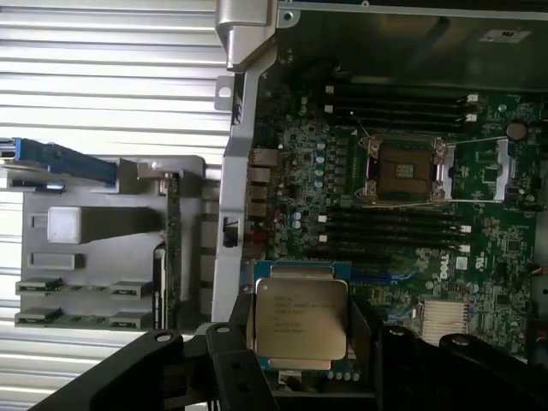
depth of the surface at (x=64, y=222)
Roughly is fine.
26 cm
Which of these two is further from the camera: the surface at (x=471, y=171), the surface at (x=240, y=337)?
the surface at (x=471, y=171)
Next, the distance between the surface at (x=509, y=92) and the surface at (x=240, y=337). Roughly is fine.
40 cm
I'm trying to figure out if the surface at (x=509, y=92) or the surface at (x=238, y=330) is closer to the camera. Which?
the surface at (x=238, y=330)
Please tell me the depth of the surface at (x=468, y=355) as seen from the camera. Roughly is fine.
9 cm
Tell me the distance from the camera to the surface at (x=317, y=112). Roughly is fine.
37 cm
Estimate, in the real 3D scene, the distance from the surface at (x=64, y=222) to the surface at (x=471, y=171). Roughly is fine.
39 cm
